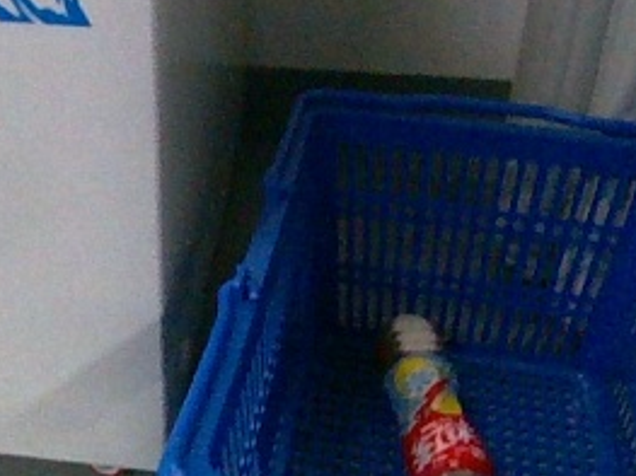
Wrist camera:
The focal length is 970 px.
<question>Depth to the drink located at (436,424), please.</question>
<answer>30.2 inches</answer>
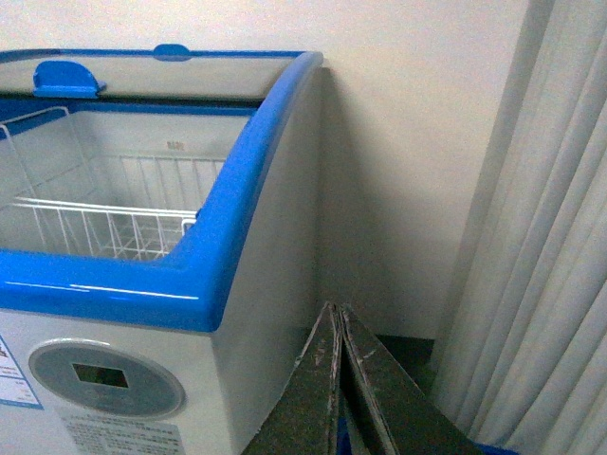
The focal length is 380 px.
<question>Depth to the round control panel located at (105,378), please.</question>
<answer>9.6 inches</answer>
